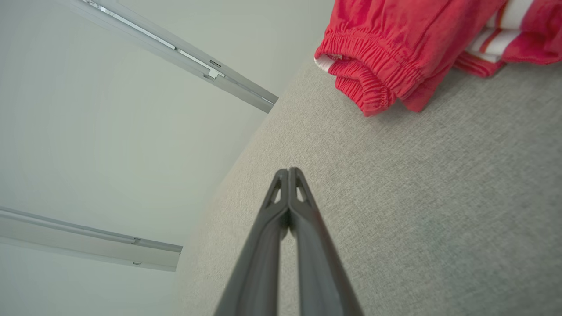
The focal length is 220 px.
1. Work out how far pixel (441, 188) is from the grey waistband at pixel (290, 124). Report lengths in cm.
Not in view
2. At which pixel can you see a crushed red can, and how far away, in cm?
No crushed red can in view
